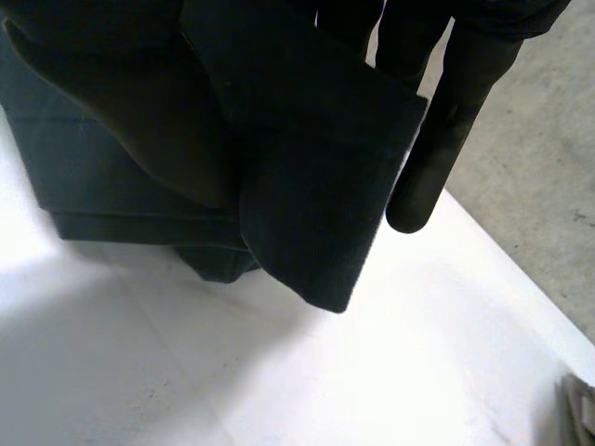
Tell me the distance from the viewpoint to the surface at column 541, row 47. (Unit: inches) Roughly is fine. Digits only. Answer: 19
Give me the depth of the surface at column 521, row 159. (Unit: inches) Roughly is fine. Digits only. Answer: 21
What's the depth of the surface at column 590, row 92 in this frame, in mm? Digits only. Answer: 468
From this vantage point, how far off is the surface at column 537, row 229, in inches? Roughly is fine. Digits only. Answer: 21
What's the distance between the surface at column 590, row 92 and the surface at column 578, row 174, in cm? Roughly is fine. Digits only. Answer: 11
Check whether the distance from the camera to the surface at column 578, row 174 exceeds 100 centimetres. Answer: No
